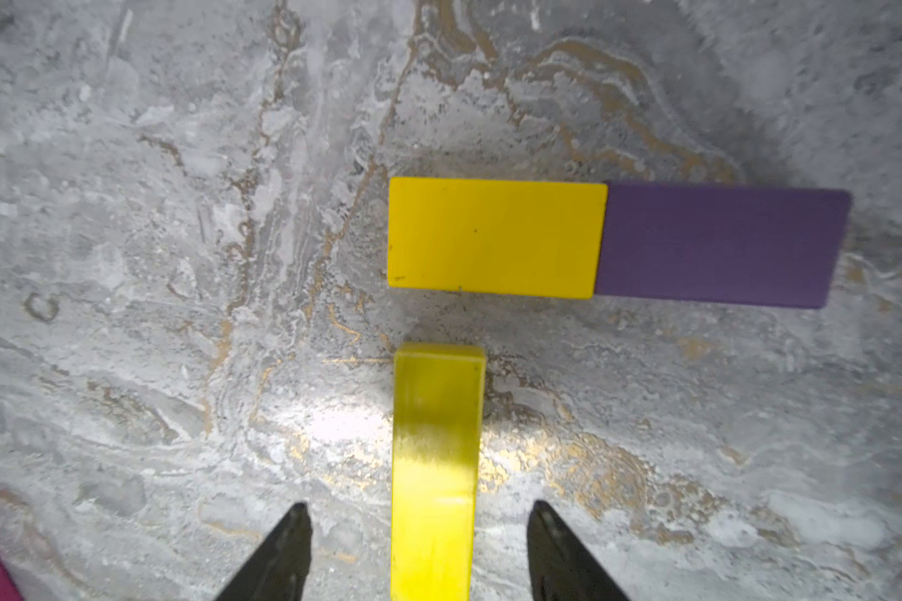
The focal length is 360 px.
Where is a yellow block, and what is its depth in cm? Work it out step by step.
Position in the image: (437, 478)
Endpoints: (392, 474), (478, 479)
Size in the image = √((478 − 392)² + (479 − 474)²) = 86 px
True size ≈ 2.9 cm
Distance = focal length × true size / size in the image = 360 × 2.9 / 86 = 12.1 cm
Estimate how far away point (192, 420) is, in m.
0.14
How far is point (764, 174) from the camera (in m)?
0.11
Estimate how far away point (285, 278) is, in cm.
13.1
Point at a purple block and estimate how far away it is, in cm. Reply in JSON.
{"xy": [716, 245], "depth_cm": 10.0}
